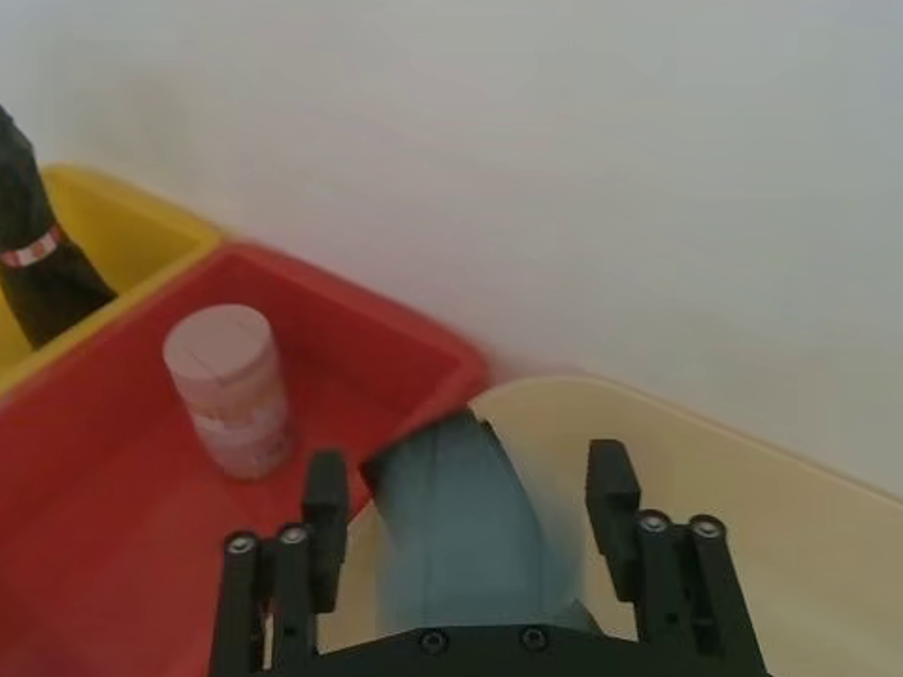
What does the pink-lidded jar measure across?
4.5 cm.
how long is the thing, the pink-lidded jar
8.7 cm.
